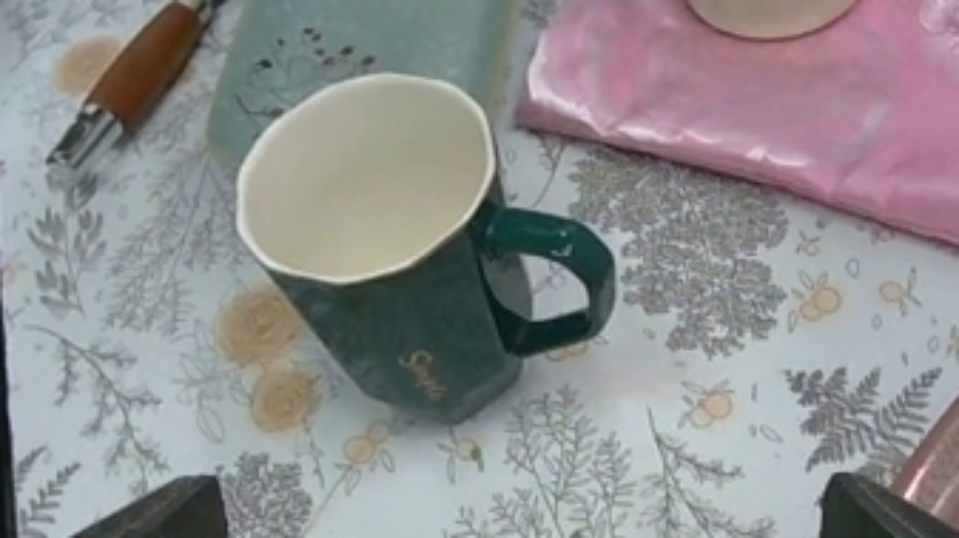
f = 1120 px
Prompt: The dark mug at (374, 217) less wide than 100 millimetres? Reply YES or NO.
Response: YES

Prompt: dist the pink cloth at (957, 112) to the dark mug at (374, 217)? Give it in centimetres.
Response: Around 23.9 centimetres, point to point.

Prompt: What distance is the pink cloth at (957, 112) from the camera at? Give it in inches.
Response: The depth is 17.2 inches.

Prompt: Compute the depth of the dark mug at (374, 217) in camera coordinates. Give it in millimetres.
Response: That's 346 millimetres.

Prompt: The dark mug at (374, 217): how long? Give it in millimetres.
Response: 116 millimetres end to end.

